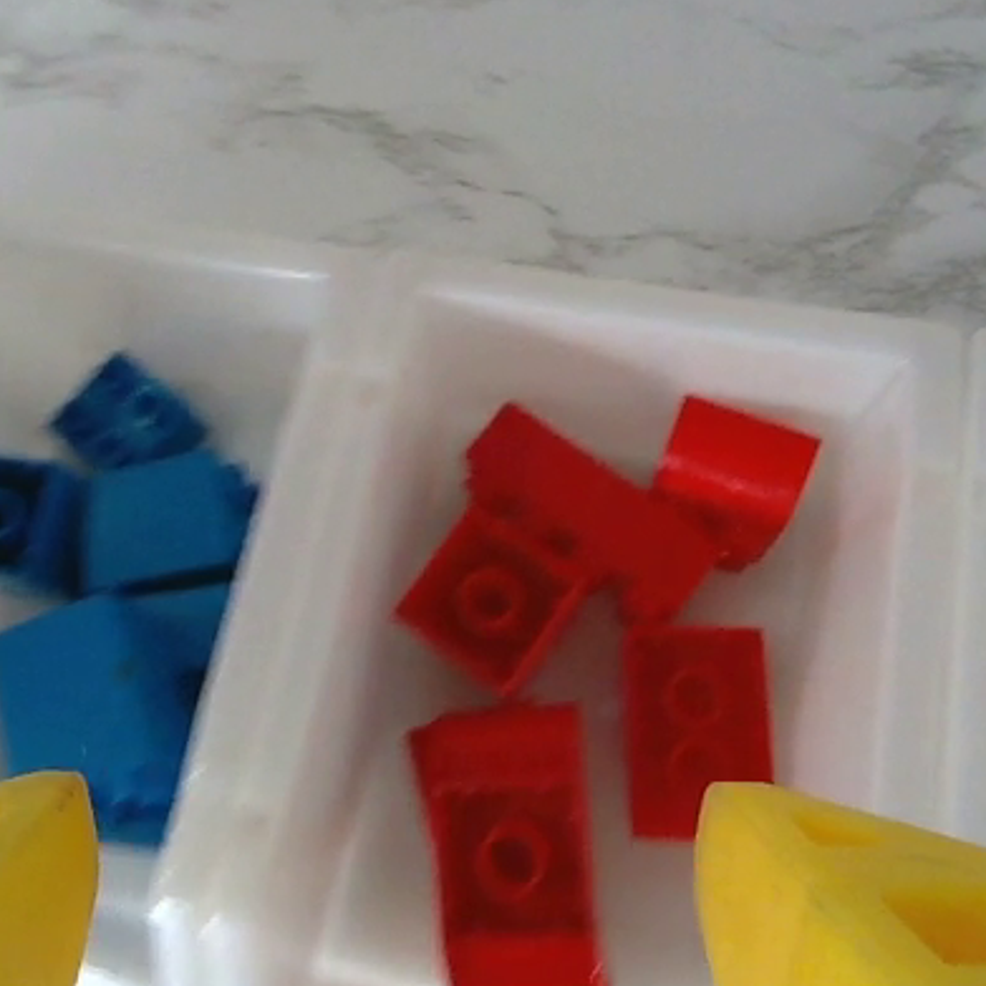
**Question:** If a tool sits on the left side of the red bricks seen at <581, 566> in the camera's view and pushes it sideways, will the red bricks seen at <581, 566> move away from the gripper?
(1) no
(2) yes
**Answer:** 2

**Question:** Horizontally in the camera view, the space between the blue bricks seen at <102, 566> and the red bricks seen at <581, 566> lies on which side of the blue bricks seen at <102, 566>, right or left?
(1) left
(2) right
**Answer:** 2

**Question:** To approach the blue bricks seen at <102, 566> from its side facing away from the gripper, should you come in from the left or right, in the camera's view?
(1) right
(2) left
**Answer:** 2

